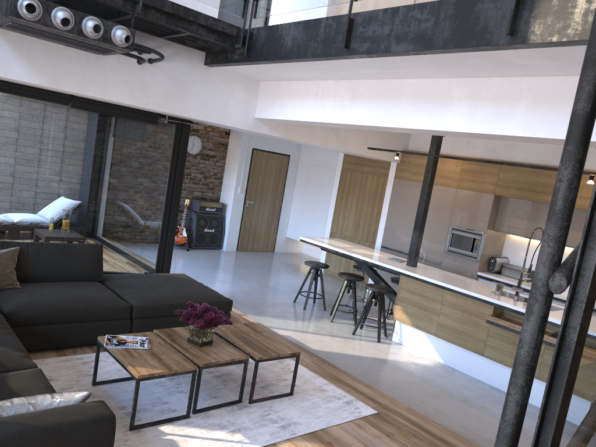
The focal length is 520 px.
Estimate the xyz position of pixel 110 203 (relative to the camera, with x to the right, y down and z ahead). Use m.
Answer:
(-2.29, -0.34, 6.28)

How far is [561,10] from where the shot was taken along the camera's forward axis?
2957 millimetres

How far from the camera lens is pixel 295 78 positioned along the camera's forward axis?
5.73 meters

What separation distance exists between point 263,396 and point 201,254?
242 inches

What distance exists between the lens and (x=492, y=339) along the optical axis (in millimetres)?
5349

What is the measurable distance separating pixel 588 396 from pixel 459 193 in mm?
7364

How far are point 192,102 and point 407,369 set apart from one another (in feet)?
12.4

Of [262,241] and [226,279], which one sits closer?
[226,279]

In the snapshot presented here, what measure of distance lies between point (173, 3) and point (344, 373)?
148 inches

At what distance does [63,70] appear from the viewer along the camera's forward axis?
4946 millimetres

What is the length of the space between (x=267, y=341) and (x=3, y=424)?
221 cm

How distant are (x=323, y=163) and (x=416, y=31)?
694 centimetres

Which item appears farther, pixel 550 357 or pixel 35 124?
pixel 35 124

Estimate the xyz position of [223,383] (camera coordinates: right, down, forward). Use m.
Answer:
(-0.56, 1.15, 3.90)

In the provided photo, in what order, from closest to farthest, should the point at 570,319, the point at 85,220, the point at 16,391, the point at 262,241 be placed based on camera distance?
the point at 570,319 → the point at 16,391 → the point at 85,220 → the point at 262,241

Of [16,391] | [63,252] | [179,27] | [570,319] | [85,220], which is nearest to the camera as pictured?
[570,319]

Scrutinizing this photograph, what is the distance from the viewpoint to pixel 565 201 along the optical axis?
569 mm

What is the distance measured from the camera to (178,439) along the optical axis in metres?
3.06

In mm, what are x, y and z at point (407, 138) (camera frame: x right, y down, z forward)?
(1799, -1527, 8507)

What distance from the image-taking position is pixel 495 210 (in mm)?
7359

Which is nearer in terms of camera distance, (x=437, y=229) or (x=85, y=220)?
(x=85, y=220)

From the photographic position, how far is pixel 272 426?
3.39m

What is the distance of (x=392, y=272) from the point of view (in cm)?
678
